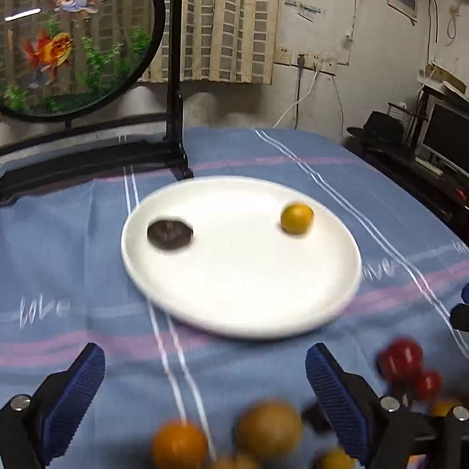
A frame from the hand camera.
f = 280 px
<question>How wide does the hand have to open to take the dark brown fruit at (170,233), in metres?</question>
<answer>The dark brown fruit at (170,233): about 0.048 m.</answer>
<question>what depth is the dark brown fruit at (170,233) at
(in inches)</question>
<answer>Around 11.5 in.</answer>
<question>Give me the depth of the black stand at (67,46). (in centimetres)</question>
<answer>Somewhere near 26.9 cm.</answer>
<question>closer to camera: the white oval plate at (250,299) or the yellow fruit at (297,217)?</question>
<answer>Should be the white oval plate.</answer>
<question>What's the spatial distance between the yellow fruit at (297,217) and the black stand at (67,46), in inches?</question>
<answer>roughly 15.6 in</answer>
